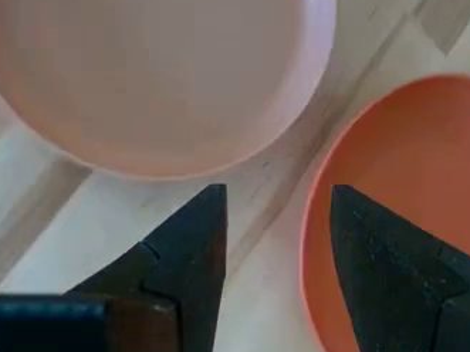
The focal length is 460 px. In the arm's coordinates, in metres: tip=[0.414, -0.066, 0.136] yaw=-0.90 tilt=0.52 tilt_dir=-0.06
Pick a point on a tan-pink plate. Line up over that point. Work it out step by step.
Tan-pink plate: pixel (148, 14)
Going straight down, the gripper lands at: (173, 171)
Offset right in the image ~ -0.010 m
Offset up in the image ~ 0.081 m
Image right, in the arm's axes = (cos(yaw), sin(yaw)) = (cos(-0.90), sin(-0.90)) = (0.622, -0.783)
Image up, in the arm's axes = (-sin(yaw), cos(yaw)) = (0.783, 0.622)
Move = offset right * image right + offset up * image up = -0.010 * (0.622, -0.783) + 0.081 * (0.783, 0.622) = (0.057, 0.058) m
Target = tip + move = (0.414, -0.066) + (0.057, 0.058) = (0.471, -0.008) m
Length of the move = sqrt(0.057**2 + 0.058**2) = 0.081 m
Lined up to begin with (within 0.02 m)? 0.081 >= 0.02, so no
